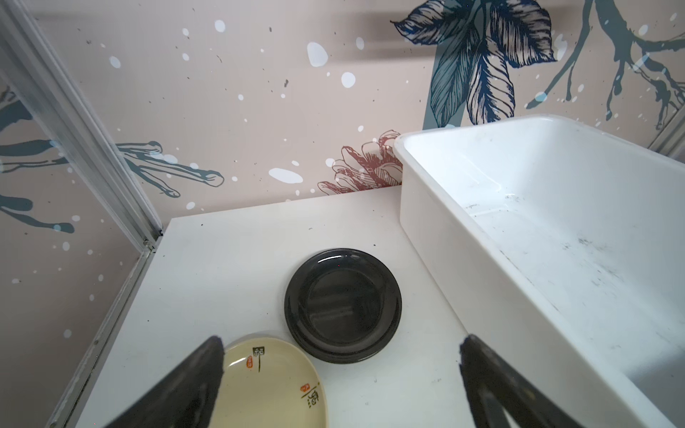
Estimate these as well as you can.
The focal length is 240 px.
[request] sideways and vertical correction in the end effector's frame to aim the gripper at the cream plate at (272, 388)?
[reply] 7.1 cm left, 18.7 cm down
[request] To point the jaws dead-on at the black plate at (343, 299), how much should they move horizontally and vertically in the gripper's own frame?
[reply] 0.7 cm right, 15.9 cm down
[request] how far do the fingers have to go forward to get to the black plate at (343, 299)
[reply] about 17.7 cm
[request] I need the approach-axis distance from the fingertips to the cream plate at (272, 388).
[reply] about 8.8 cm
